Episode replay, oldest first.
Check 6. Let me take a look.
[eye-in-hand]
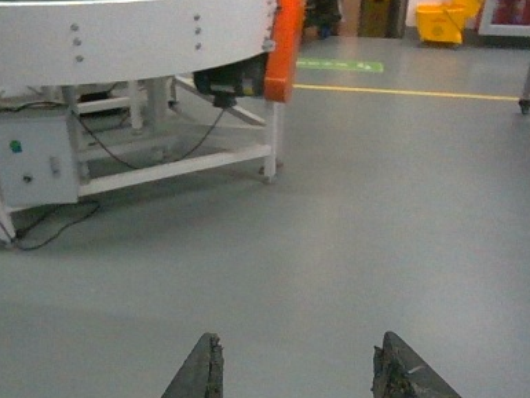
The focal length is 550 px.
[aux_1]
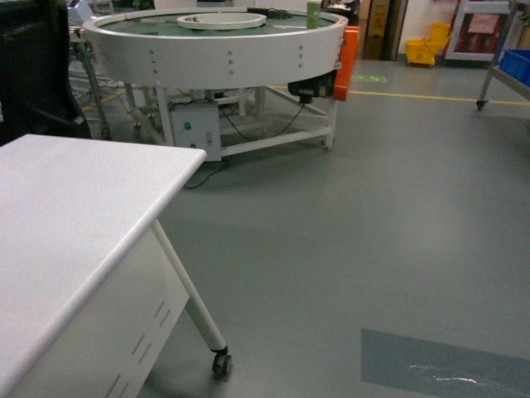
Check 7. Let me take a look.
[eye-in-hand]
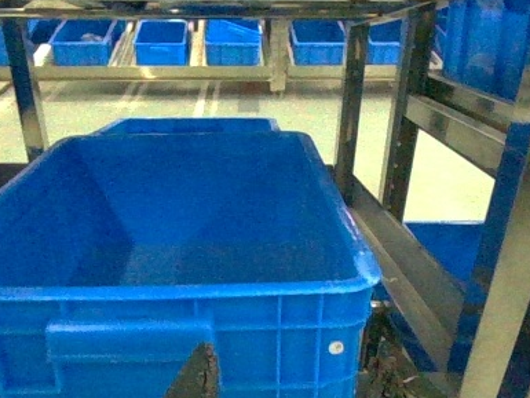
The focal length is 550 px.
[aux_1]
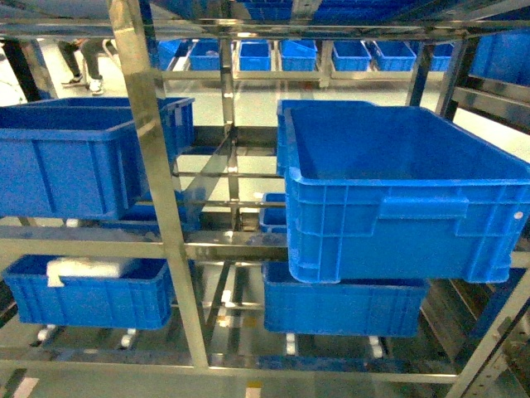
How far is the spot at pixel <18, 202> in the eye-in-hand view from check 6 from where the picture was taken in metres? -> 1.90
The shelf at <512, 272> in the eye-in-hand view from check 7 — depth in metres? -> 0.45
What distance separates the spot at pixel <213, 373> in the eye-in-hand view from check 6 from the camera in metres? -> 0.09
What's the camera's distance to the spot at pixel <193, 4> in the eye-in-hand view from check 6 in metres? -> 1.77
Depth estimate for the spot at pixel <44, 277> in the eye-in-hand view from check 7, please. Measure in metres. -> 0.59
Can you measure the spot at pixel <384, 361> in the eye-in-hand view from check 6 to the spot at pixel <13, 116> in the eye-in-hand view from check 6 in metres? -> 1.92
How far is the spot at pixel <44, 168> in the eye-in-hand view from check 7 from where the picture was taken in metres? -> 0.62
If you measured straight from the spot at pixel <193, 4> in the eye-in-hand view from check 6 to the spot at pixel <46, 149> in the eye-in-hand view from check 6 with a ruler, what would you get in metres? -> 0.68
